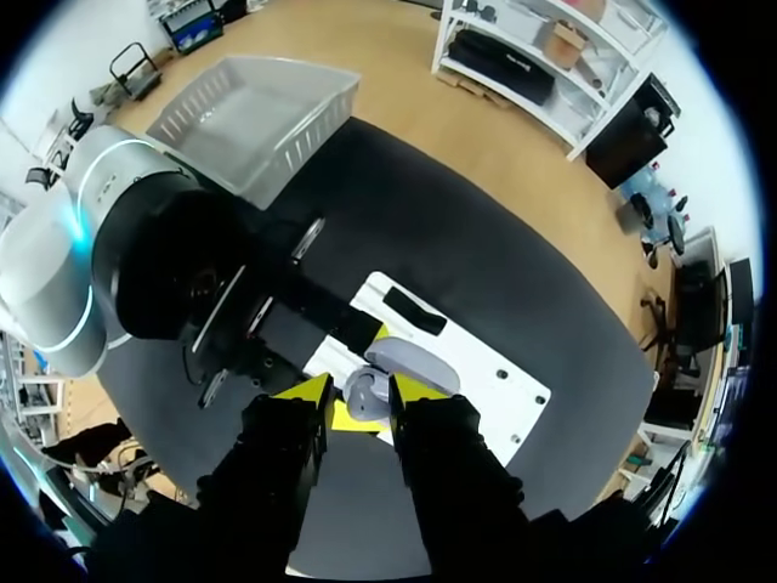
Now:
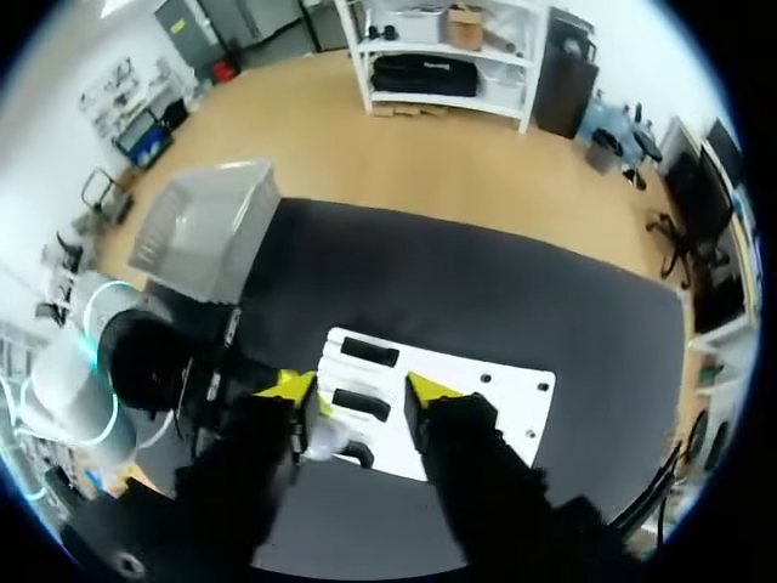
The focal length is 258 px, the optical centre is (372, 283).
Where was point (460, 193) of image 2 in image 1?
[492, 185]
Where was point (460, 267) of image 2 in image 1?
[511, 261]
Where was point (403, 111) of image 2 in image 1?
[467, 86]
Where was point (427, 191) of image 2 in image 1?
[463, 169]
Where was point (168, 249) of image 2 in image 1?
[196, 130]
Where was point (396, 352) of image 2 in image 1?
[442, 321]
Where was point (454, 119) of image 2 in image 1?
[513, 116]
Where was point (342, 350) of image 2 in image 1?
[385, 300]
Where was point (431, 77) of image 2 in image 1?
[508, 69]
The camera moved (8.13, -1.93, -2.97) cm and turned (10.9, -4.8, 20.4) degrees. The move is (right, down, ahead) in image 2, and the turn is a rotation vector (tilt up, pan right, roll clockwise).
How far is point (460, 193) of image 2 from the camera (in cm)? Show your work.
Same point in image 1: (492, 185)
Lens distortion: too large to triangulate
Estimated depth ≈ 124.9 cm
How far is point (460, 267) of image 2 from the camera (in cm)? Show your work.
Same point in image 1: (511, 261)
Lens distortion: too large to triangulate
Estimated depth ≈ 32.5 cm
